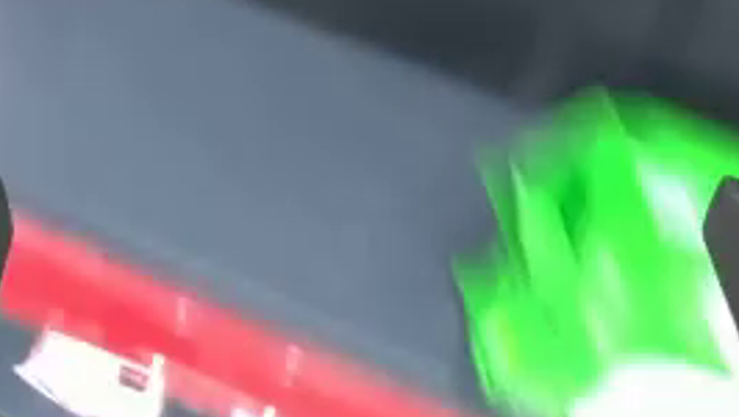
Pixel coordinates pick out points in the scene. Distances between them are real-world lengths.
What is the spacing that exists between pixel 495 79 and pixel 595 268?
0.591 ft

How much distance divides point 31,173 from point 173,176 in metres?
0.056

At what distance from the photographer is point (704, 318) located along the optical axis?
25.0cm

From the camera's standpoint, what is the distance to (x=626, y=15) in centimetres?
44.1

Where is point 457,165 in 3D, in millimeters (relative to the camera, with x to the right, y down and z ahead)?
(35, -17, 382)

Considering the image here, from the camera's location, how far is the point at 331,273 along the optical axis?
0.347m

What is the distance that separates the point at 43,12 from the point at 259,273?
0.533 feet

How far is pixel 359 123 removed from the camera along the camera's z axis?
15.27 inches

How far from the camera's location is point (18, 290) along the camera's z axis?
370 mm

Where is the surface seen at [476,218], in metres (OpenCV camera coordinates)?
(0.042, 0.004, 0.368)

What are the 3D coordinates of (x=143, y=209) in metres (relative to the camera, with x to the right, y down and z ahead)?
(-0.089, 0.001, 0.353)

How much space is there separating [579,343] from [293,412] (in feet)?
0.447

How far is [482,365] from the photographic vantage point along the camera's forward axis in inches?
12.94

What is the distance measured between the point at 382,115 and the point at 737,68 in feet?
0.550

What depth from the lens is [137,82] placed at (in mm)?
385

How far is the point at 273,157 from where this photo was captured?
37.3 centimetres

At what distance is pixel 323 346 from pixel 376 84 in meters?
0.124

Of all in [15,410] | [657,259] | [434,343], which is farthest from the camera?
[15,410]

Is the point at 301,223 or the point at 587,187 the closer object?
the point at 587,187

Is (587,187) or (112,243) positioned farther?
(112,243)

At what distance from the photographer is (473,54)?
416 mm

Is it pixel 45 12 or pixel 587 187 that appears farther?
pixel 45 12

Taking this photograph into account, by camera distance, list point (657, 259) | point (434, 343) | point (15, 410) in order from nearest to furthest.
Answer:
point (657, 259), point (434, 343), point (15, 410)
